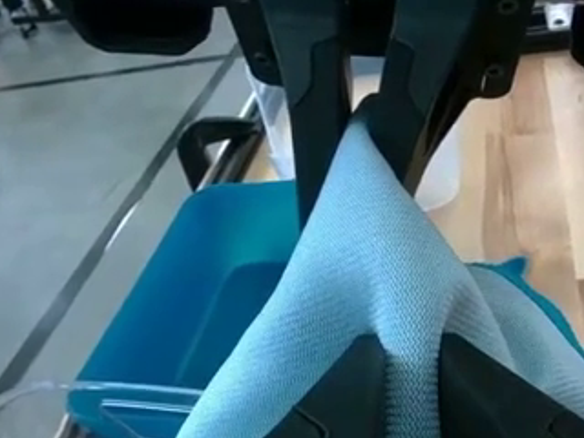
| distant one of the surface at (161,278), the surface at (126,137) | The surface at (126,137). |
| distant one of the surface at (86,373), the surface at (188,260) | The surface at (188,260). |
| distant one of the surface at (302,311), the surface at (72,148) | The surface at (72,148). |
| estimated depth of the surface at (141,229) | 215.8 cm. |
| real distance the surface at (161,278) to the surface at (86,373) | 8.5 cm. |
